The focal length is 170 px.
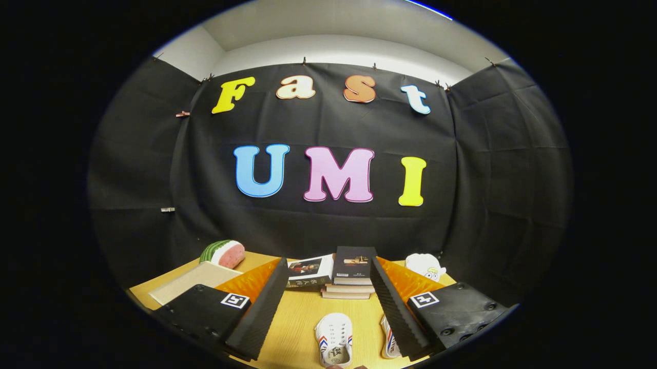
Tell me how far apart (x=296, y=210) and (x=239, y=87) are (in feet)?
3.433

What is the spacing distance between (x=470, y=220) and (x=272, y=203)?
125.1 centimetres

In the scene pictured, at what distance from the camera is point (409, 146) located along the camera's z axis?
0.910 meters

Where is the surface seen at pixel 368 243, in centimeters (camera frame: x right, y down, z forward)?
(20.8, 34.6, 91.6)

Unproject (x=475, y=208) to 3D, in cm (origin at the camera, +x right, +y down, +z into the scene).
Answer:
(93.3, 13.4, 80.1)

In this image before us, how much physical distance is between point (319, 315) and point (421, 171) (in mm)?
979

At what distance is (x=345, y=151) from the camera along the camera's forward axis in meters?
0.886

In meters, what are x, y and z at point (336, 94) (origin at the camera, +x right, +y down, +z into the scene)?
(0.025, -0.672, 0.866)

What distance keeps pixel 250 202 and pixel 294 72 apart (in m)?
1.004

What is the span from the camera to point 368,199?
906mm

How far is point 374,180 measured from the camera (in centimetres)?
90.4

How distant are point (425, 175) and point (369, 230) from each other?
0.517m

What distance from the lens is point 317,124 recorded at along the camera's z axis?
86.7 centimetres

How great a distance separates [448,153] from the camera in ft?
3.062

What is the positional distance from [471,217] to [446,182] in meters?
0.330

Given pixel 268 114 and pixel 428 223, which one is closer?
pixel 268 114

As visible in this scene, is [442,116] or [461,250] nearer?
[461,250]

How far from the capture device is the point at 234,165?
85.1 centimetres

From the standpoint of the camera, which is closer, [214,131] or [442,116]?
[214,131]

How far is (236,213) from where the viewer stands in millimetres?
859

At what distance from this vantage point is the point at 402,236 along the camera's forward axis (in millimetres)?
929
